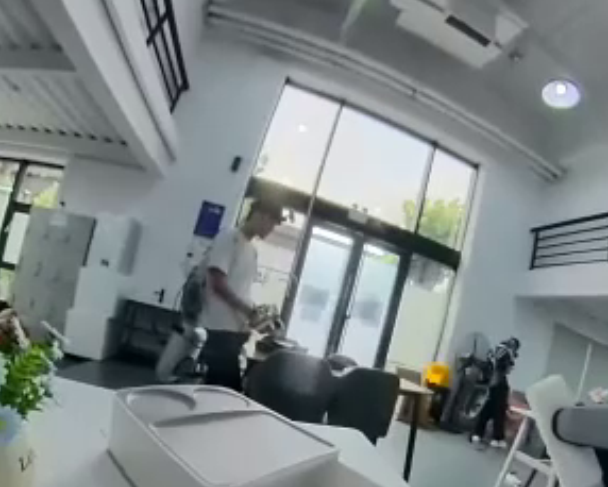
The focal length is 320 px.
Between the spot at x=228, y=292 and the spot at x=536, y=330, what's closest to the camera?
=> the spot at x=228, y=292
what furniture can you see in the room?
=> tables, dark chairs, a white chair, lockers
Depth comparison between the spot at x=175, y=171 and the box located at x=222, y=447: which is farther?
=> the spot at x=175, y=171
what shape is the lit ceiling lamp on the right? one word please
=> round
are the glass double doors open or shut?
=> the glass double doors look shut.
distance camera the spot at x=275, y=109
A rough figure will do.
=> 4.8 meters
